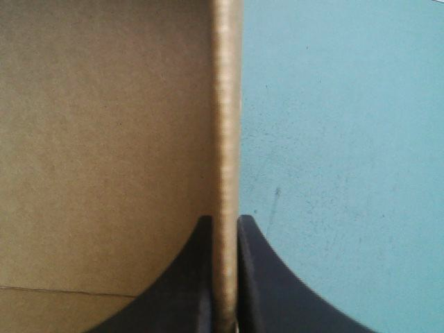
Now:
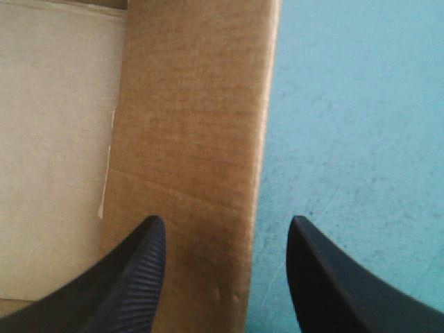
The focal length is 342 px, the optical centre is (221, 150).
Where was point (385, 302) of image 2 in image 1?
on the gripper
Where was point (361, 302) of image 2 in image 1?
on the gripper
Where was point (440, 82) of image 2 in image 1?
[258, 73]
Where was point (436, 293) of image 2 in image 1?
[272, 172]
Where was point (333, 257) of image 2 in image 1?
on the gripper
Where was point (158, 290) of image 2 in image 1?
on the gripper
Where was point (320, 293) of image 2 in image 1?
on the gripper
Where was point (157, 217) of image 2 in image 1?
on the gripper
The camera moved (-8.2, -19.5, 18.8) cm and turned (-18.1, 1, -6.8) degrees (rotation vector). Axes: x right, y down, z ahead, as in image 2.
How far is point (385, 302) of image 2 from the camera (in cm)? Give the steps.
In image 1: it moves with the camera, so can't triangulate
Estimated depth ≈ 7.0 cm
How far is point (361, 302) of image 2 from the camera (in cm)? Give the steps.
In image 1: it moves with the camera, so can't triangulate
Estimated depth ≈ 7.0 cm
